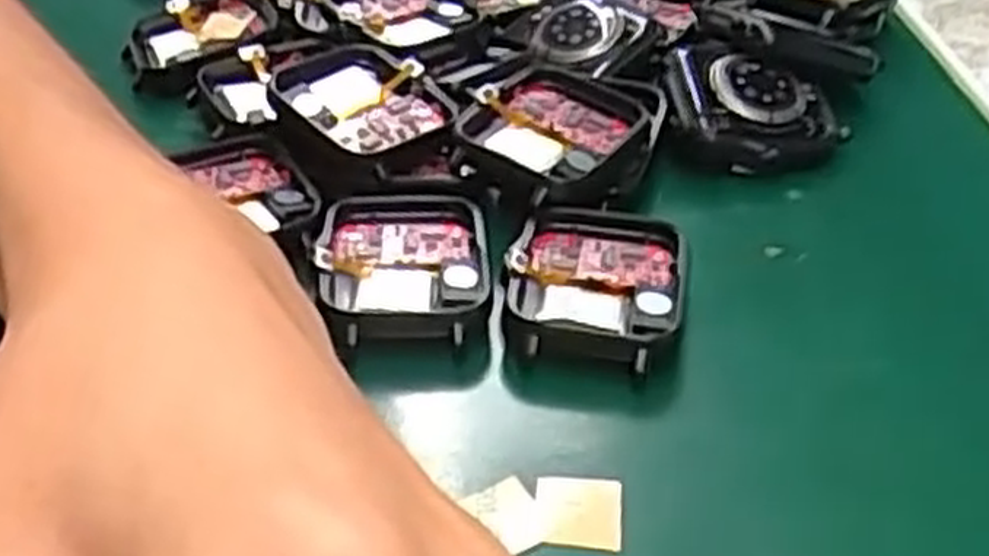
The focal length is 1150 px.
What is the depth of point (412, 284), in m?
0.248
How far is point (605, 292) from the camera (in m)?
0.241
